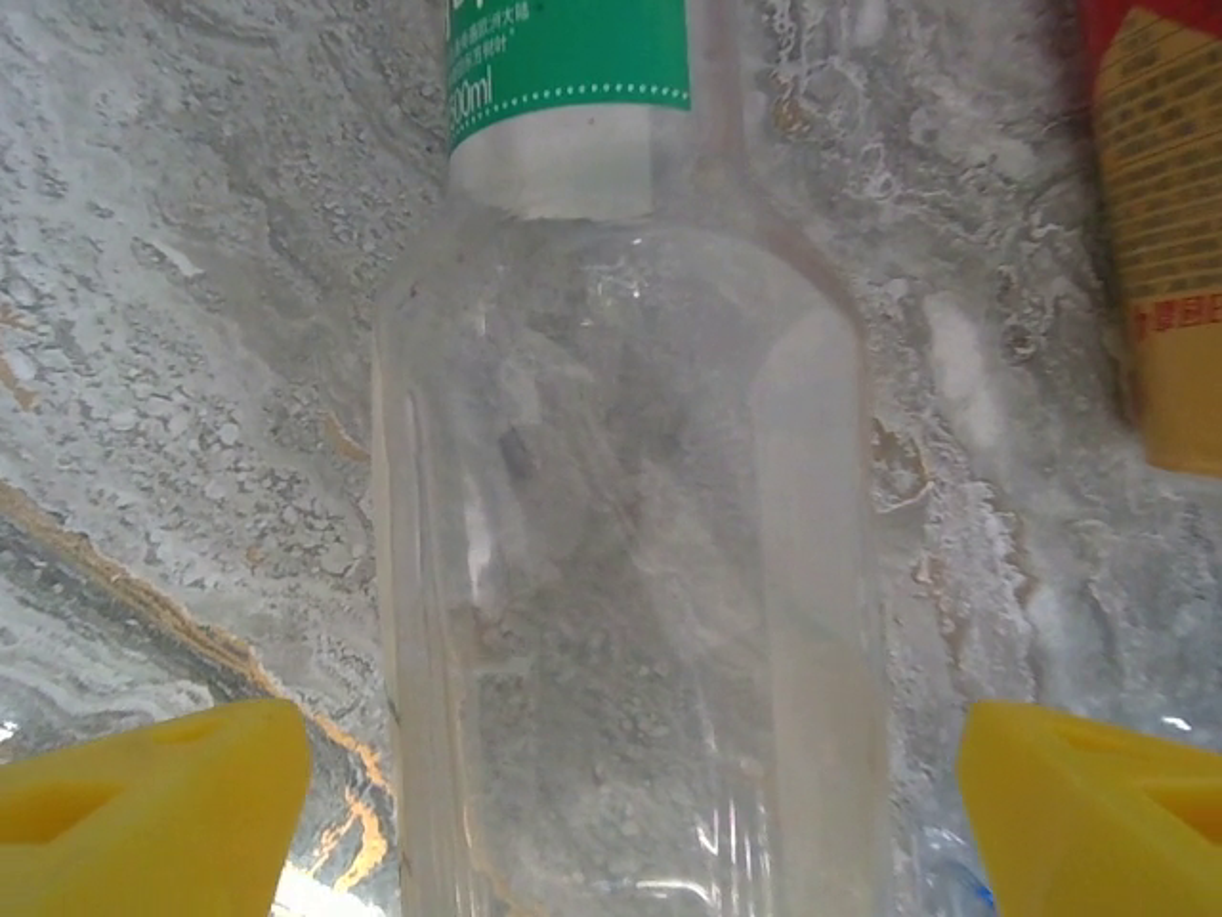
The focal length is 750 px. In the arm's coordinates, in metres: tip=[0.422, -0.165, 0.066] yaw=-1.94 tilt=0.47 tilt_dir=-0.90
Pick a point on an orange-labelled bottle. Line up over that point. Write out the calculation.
Orange-labelled bottle: at (1156, 230)
Where the gripper would land: (567, 636)
Gap right in the image: about 0.100 m
Gap up in the image: about 0.073 m
Image right, in the arm's axes = (cos(yaw), sin(yaw)) = (cos(-1.94), sin(-1.94)) = (-0.361, -0.933)
Image up, in the arm's axes = (-sin(yaw), cos(yaw)) = (0.933, -0.361)
Move = gap right * image right + gap up * image up = 0.100 * (-0.361, -0.933) + 0.073 * (0.933, -0.361) = (0.032, -0.120) m
Target = tip + move = (0.422, -0.165) + (0.032, -0.120) = (0.454, -0.285) m
Distance to move = sqrt(0.032^2 + (-0.120)^2) = 0.124 m
Lined up to begin with (within 0.02 m)? 0.124 >= 0.02, so no
